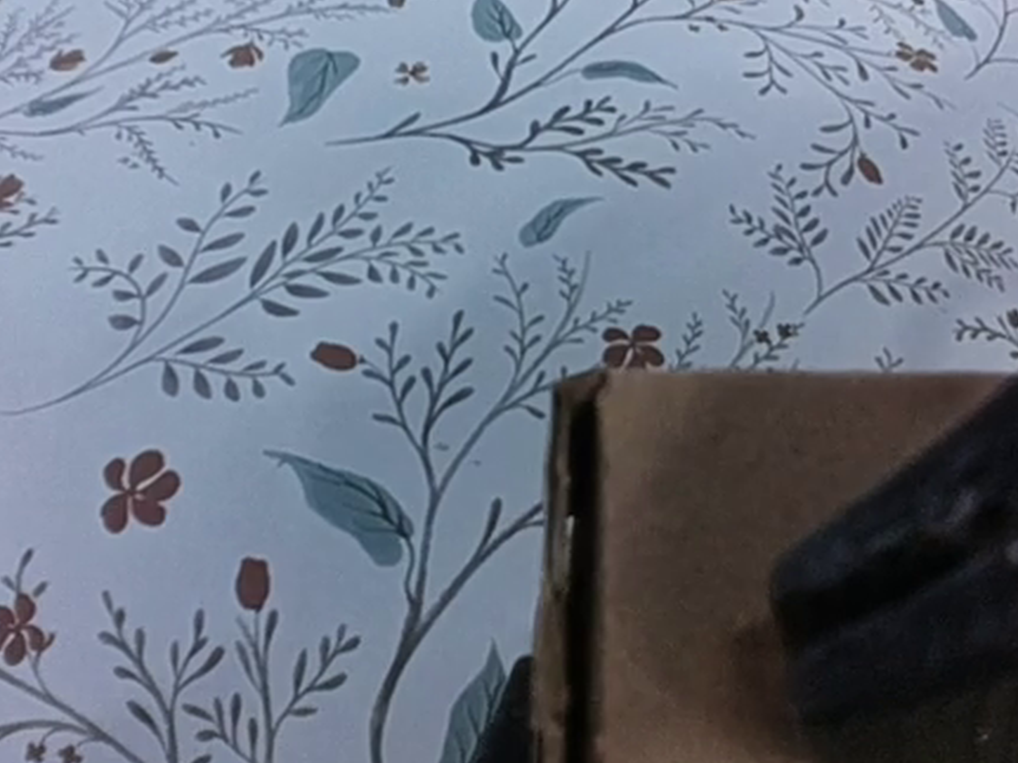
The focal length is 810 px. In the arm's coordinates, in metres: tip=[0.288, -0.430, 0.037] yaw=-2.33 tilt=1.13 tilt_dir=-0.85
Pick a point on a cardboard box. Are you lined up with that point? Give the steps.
Cardboard box: at (688, 478)
Where the gripper would land if lowered straight down: (576, 693)
Offset right in the picture ≈ -0.001 m
Offset up in the picture ≈ 0.006 m
Picture right, in the arm's axes = (cos(yaw), sin(yaw)) = (cos(-2.33), sin(-2.33)) = (-0.688, -0.725)
Picture up, in the arm's axes = (-sin(yaw), cos(yaw)) = (0.725, -0.688)
Move = offset right × picture right + offset up × picture up = -0.001 × (-0.688, -0.725) + 0.006 × (0.725, -0.688) = (0.005, -0.003) m
Target = tip + move = (0.288, -0.430) + (0.005, -0.003) = (0.293, -0.433) m
Length of the move = √(0.005² + (-0.003)²) = 0.006 m
Lined up (within 0.02 m)? 0.006 < 0.02, so yes
